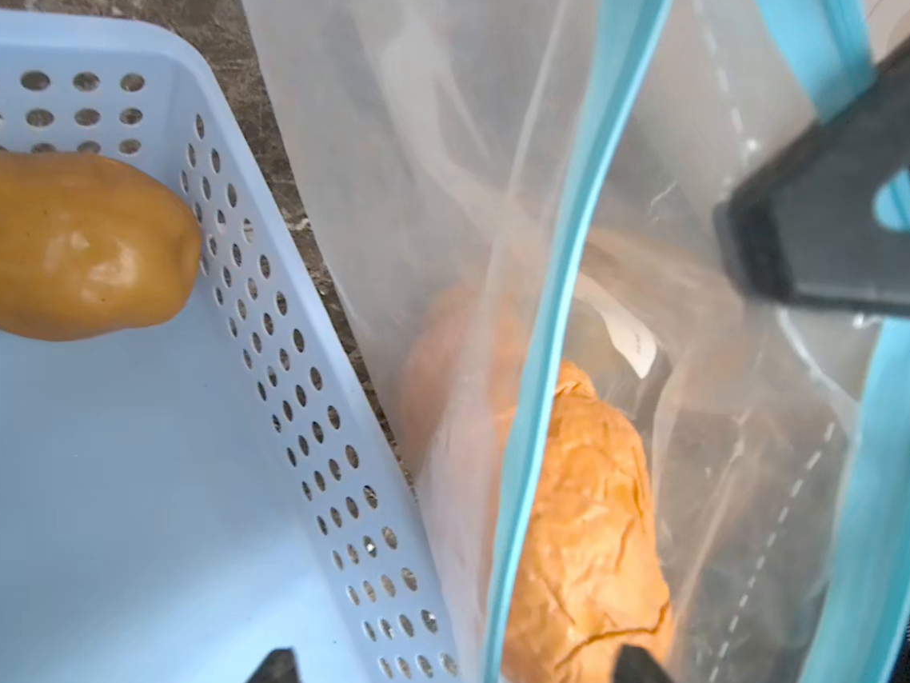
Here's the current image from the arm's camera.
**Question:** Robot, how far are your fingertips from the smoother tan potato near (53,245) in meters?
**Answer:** 0.185 m

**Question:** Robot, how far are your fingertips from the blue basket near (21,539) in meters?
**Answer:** 0.175 m

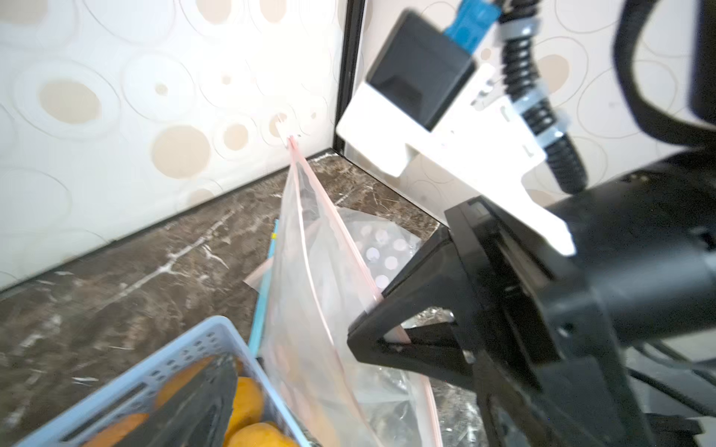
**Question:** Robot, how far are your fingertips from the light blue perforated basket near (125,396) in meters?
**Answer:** 0.317 m

